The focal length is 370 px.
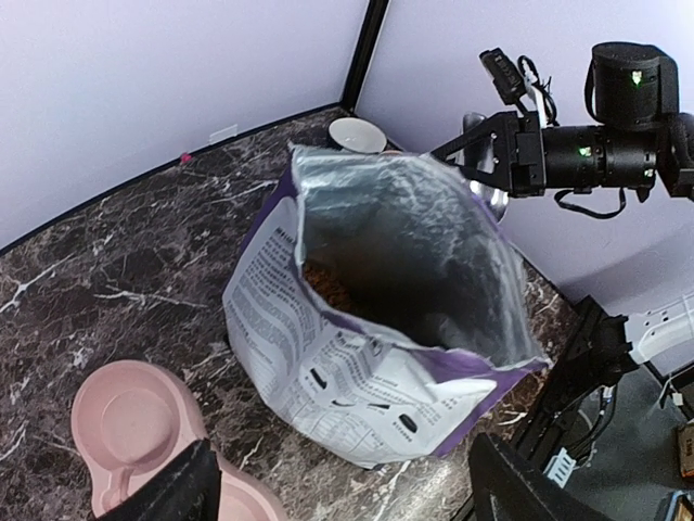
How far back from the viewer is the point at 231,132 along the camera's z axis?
0.709 meters

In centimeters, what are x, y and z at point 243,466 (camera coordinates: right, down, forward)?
(-10.8, 23.4, 37.4)

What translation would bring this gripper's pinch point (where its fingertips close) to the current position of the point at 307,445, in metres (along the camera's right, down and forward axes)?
(-0.038, 0.164, 0.313)

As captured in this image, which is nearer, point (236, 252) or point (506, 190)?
point (506, 190)

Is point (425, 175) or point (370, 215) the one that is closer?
point (425, 175)

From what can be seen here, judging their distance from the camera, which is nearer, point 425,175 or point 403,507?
point 425,175

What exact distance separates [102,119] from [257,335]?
0.443 m

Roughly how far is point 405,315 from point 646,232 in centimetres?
52.0

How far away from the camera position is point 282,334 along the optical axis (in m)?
0.294

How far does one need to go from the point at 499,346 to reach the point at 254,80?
0.642m

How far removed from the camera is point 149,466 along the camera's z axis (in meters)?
0.319

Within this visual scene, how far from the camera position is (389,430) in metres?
0.264

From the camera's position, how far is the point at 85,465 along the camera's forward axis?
0.320 meters

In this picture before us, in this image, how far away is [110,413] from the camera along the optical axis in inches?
14.03

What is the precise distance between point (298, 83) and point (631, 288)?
81.0 cm

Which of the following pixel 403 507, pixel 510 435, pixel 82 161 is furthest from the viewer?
pixel 82 161

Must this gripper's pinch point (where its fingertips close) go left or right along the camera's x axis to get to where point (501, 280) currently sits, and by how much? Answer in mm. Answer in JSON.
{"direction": "right", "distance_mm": 101}

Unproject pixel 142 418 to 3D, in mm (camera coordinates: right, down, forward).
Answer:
(-227, 182, 367)

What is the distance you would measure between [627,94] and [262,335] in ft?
1.163

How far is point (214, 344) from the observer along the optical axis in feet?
1.480

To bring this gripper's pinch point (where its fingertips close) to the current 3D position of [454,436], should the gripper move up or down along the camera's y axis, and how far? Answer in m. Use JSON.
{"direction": "down", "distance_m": 0.069}

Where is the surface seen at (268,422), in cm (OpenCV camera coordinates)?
(-8.3, 19.1, 41.1)

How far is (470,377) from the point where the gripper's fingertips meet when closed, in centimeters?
12.9

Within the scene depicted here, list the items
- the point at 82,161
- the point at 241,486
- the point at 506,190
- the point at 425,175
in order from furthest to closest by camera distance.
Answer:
1. the point at 82,161
2. the point at 241,486
3. the point at 506,190
4. the point at 425,175

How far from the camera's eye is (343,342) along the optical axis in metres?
0.238

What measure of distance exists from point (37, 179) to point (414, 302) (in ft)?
1.890

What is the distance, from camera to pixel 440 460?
0.423 metres
